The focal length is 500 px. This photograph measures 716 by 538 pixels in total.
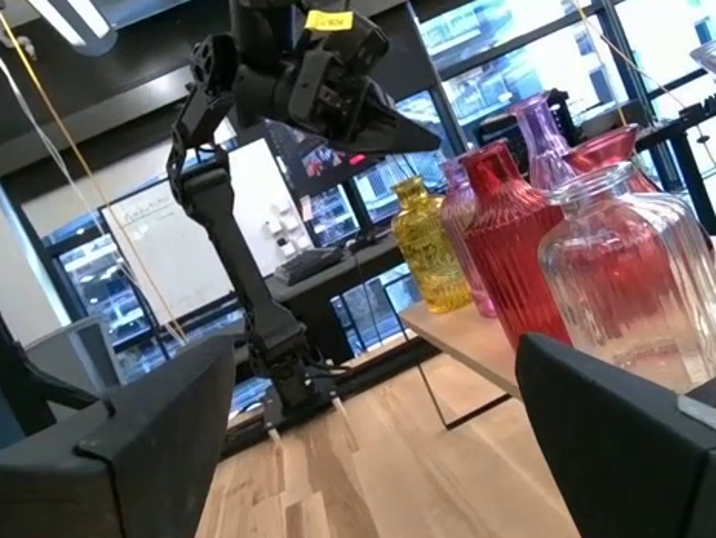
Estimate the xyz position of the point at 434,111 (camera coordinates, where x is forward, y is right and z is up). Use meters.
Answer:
(3.596, 0.545, 1.122)

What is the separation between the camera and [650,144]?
8.785 feet

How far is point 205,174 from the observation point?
0.704 m

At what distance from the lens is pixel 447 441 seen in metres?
0.549

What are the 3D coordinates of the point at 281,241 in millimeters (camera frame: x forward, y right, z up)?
(3428, -534, 191)

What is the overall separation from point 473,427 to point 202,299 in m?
3.078

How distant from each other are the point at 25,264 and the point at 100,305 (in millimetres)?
552

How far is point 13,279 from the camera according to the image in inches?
126.90

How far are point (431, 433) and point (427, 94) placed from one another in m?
3.352

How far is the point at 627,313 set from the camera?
207 millimetres

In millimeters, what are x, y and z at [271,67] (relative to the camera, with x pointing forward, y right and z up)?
(457, -80, 186)

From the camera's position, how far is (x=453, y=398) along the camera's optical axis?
0.637 metres

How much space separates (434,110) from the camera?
3596 mm

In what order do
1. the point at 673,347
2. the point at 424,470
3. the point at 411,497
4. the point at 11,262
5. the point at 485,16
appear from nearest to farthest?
the point at 673,347, the point at 411,497, the point at 424,470, the point at 11,262, the point at 485,16

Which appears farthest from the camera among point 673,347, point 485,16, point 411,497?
point 485,16

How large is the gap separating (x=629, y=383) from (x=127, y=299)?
3.778m

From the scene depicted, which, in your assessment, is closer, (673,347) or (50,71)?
(673,347)

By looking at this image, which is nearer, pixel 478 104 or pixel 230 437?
pixel 230 437

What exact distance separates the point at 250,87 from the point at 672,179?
3.446m

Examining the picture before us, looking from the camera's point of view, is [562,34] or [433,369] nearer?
[433,369]

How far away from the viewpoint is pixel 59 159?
10.944ft

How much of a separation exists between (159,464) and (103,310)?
12.537 feet

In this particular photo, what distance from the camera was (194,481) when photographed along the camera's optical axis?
8.2 centimetres
